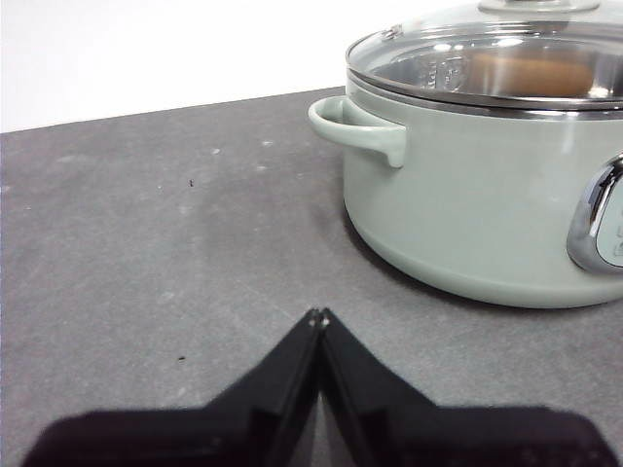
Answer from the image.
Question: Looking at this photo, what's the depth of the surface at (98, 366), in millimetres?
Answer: 275mm.

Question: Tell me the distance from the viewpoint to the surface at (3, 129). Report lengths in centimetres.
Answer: 65.7cm.

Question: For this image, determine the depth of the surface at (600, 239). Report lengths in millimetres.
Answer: 223mm.

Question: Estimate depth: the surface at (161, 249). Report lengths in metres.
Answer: 0.377m.

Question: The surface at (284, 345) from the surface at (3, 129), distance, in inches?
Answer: 29.2in.

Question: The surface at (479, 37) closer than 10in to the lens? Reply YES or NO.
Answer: NO.

